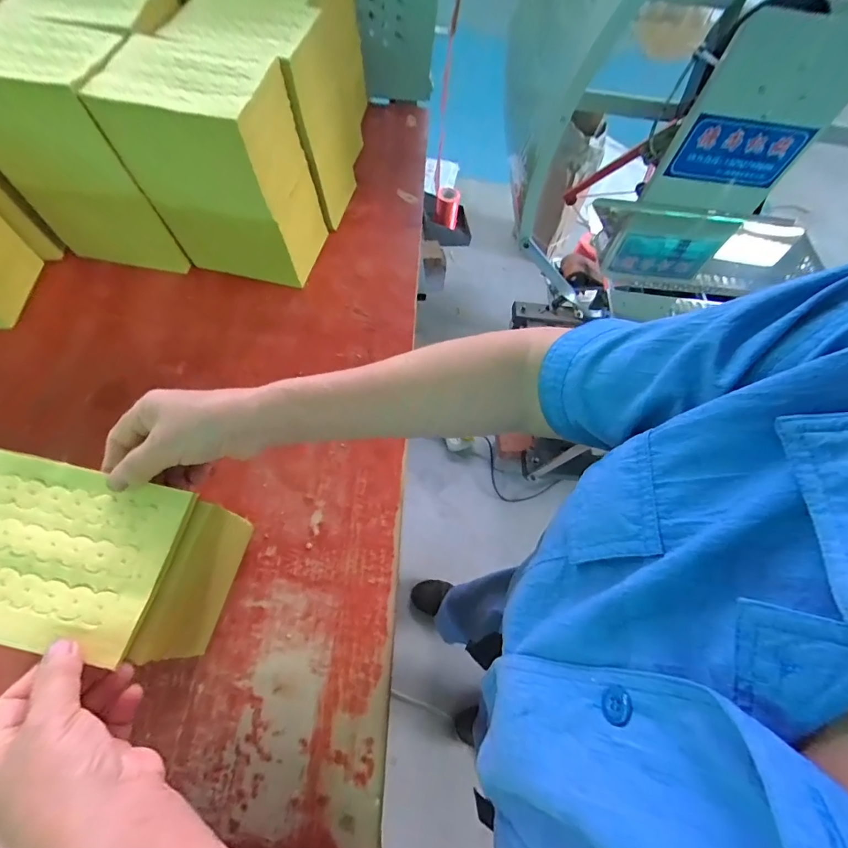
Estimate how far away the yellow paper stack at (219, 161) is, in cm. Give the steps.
Edge pixels: (134, 35), (301, 286)
Actual size ≈ 37.8 cm
Apparent size = √((301 − 134)² + (286 − 35)²) = 301 px
Focal length ≈ 410 px
Distance = focal length × actual size / apparent size = 410 × 37.8 / 301 = 51.5 cm
